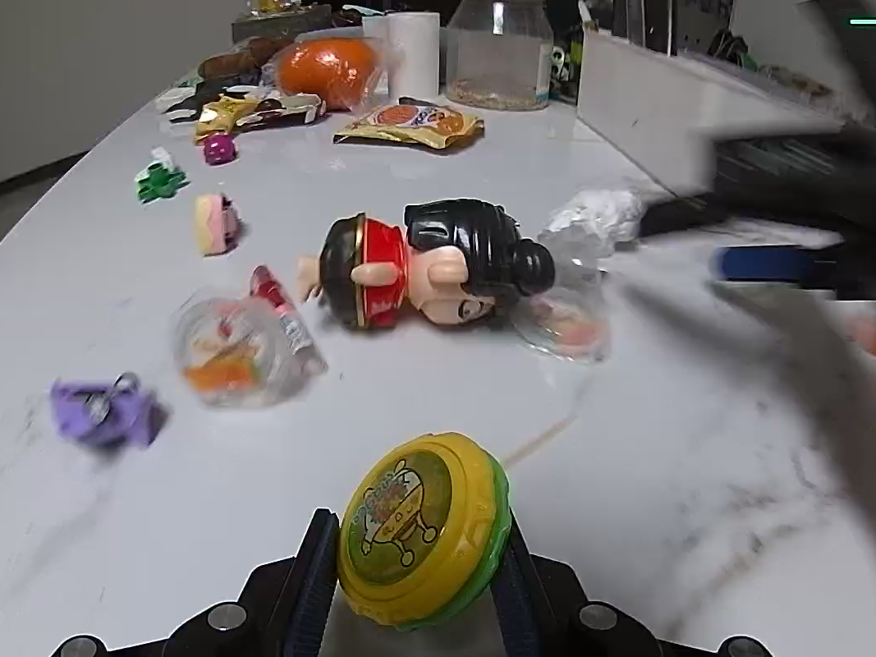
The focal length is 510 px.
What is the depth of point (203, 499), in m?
0.157
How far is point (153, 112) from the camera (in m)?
0.538
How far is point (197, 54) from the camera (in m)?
2.213
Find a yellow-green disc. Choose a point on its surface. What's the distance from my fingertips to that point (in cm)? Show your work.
Where the fingertips would meet: pixel (413, 532), depth: about 13.1 cm
Yellow-green disc: pixel (420, 530), depth: about 9.6 cm
Forward = object depth - fingertip depth = 9.6 - 13.1 = -3.5 cm
Right of the fingertips: about 0.1 cm
Down from the fingertips: about -1.0 cm
Straight-line distance = sqrt(forward^2 + right^2 + down^2) = sqrt((-3.5)^2 + 0.1^2 + (-1.0)^2) = 3.6 cm
